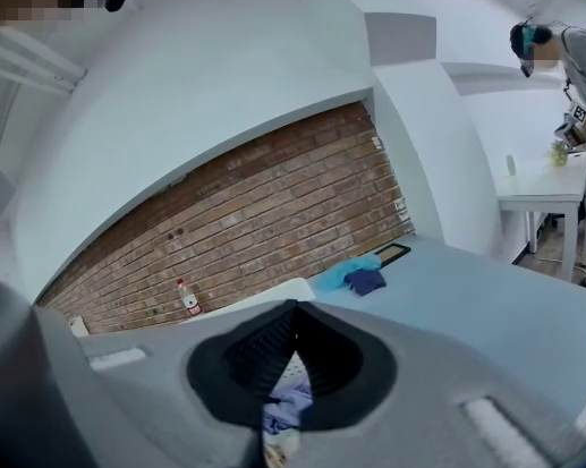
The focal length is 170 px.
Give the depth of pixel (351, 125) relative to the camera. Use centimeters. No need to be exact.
Somewhere near 67 cm.
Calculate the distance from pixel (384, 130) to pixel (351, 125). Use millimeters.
roughly 152 mm
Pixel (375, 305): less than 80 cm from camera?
Yes
